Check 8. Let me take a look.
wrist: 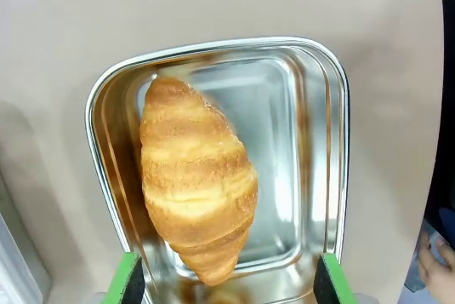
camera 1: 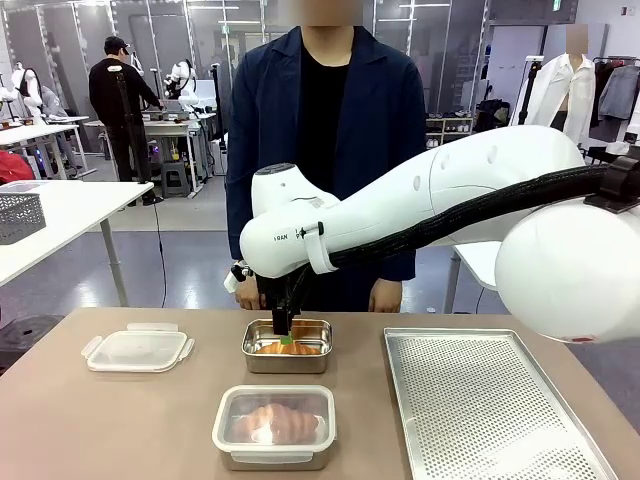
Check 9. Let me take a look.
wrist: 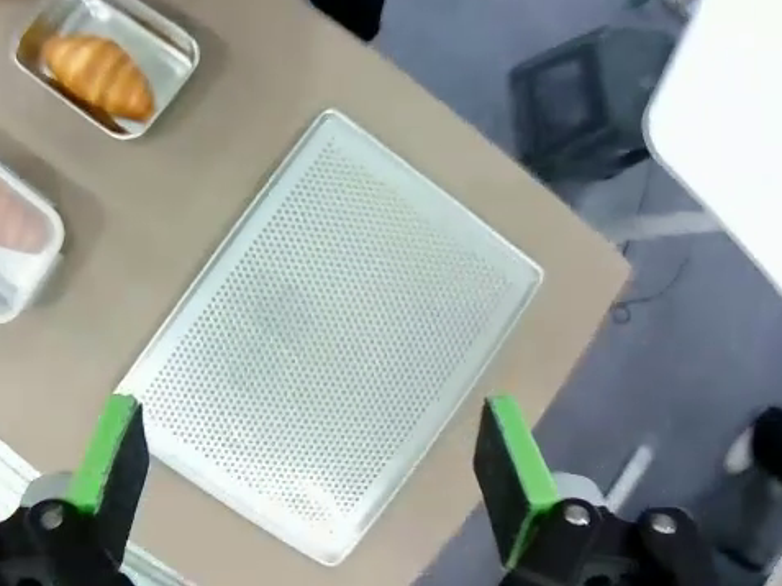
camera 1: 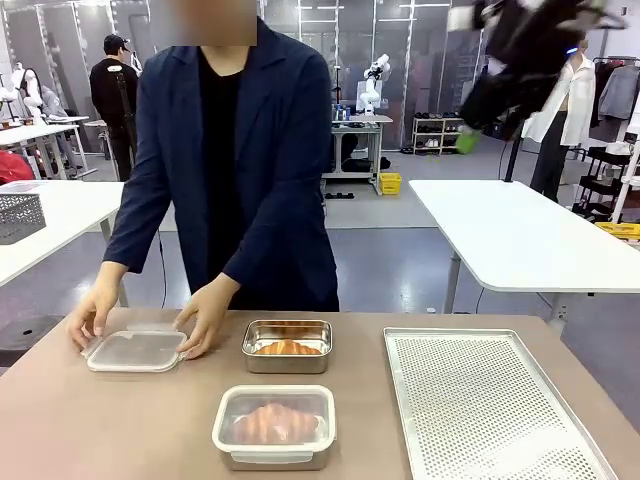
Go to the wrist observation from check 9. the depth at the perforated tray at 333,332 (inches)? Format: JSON {"value_in": 24.2}
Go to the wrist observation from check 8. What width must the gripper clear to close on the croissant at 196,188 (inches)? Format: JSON {"value_in": 2.6}
